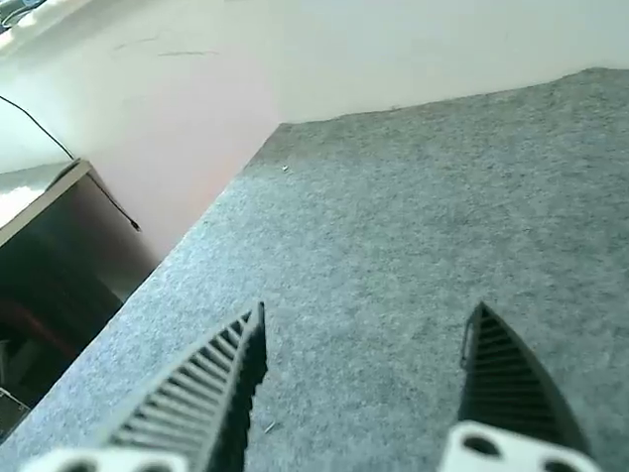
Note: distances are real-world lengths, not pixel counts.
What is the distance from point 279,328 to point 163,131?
0.511 metres

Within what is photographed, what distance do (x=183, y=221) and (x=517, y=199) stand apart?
701mm

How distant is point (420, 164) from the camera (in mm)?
417

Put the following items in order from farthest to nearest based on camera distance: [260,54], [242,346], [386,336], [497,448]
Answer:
[260,54]
[386,336]
[242,346]
[497,448]

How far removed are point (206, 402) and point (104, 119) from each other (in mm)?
802

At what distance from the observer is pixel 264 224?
446 millimetres

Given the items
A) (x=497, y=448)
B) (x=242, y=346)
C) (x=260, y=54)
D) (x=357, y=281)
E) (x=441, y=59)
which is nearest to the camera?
(x=497, y=448)

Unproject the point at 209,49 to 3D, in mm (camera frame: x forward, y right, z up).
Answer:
(575, -134, 239)

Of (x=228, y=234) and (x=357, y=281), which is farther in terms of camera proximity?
(x=228, y=234)

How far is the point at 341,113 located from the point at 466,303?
0.338 m

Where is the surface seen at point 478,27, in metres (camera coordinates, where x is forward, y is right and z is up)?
(0.423, 0.154, 0.196)

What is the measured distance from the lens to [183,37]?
581 mm

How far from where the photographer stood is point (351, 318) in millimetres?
314

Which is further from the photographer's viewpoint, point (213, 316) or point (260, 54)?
point (260, 54)

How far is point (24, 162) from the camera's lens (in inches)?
39.84

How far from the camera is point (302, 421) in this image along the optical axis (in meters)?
0.271

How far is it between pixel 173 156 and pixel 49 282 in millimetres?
398

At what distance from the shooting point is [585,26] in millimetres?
387

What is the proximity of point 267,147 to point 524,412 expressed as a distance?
0.522 metres

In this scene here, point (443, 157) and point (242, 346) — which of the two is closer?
point (242, 346)

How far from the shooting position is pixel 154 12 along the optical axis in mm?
573

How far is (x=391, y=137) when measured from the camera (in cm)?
47.0

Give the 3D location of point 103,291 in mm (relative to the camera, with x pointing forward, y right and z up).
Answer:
(989, -464, -121)
